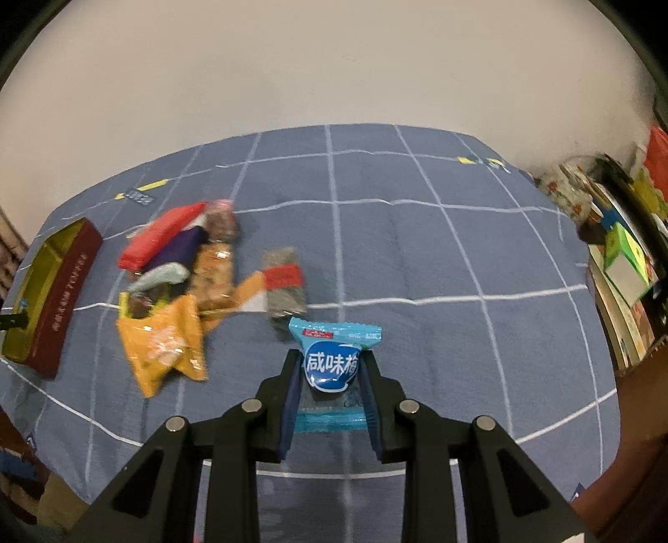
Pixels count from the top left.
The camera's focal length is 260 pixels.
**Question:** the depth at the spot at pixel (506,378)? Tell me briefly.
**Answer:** 15.6 centimeters from the camera.

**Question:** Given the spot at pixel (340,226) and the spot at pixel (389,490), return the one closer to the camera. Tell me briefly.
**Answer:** Should be the spot at pixel (389,490).

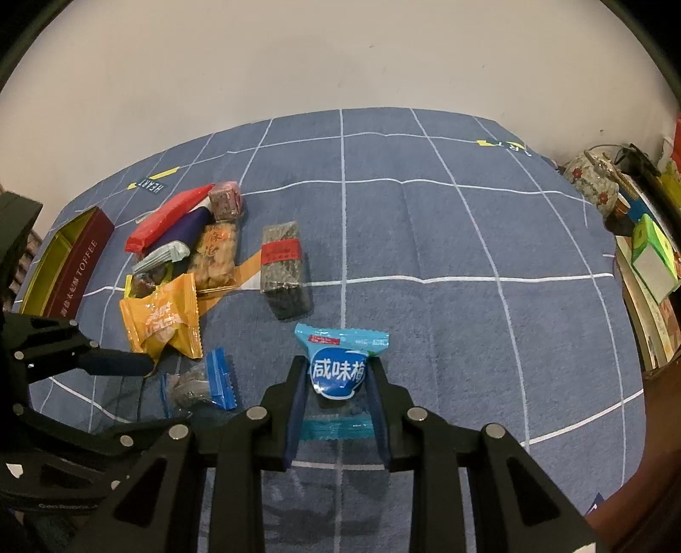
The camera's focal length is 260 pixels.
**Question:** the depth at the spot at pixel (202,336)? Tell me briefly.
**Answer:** 18.2 centimeters from the camera.

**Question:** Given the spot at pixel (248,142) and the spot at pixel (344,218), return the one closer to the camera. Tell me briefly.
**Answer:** Should be the spot at pixel (344,218).

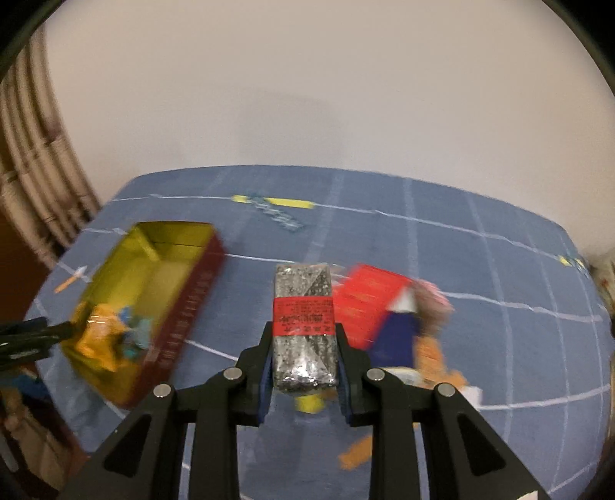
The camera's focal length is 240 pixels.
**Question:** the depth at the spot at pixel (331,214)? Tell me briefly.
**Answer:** 33.9 centimeters from the camera.

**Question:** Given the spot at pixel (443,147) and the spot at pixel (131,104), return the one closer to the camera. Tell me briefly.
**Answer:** Should be the spot at pixel (443,147).

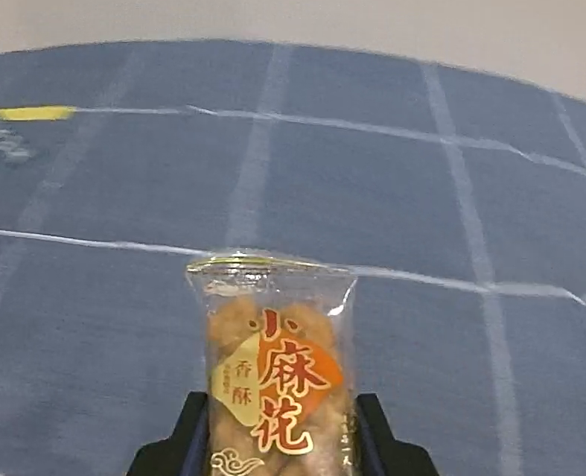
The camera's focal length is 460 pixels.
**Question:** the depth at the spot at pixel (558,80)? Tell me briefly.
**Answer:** 37.0 centimeters from the camera.

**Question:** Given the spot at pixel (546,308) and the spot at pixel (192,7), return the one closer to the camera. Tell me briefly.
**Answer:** Should be the spot at pixel (546,308).

